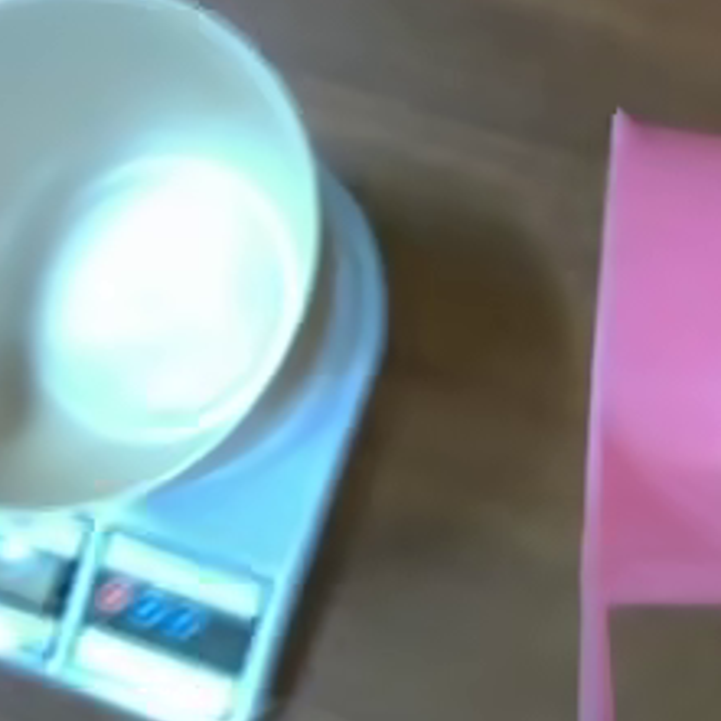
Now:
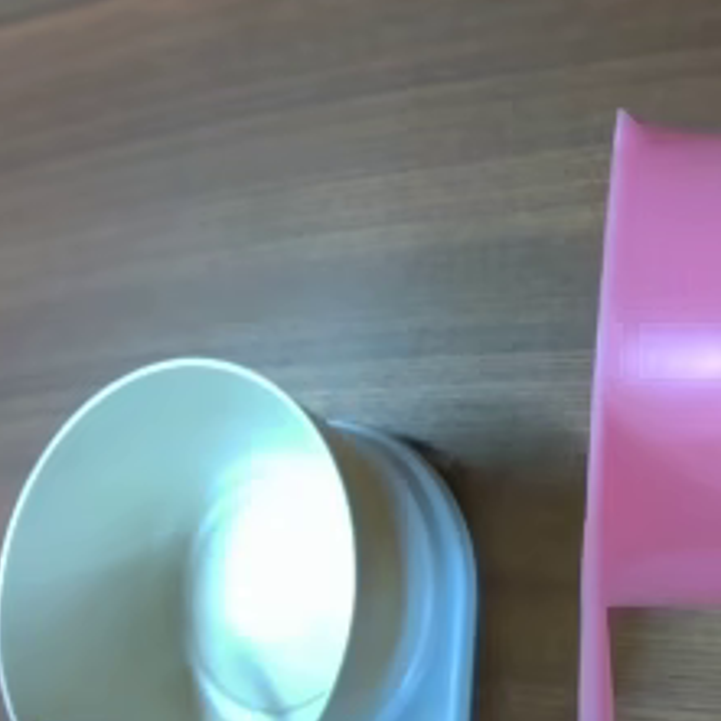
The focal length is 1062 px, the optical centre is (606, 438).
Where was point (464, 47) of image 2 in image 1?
out of view
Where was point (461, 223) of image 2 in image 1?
out of view
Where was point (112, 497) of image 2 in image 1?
out of view
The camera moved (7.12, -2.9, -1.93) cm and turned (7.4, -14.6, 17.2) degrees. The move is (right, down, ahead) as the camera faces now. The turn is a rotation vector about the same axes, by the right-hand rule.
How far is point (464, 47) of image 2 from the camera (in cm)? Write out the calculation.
In image 1: out of view, so can't triangulate
Estimated depth ≈ 49.8 cm
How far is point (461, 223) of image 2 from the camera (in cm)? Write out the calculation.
In image 1: out of view, so can't triangulate
Estimated depth ≈ 48.0 cm
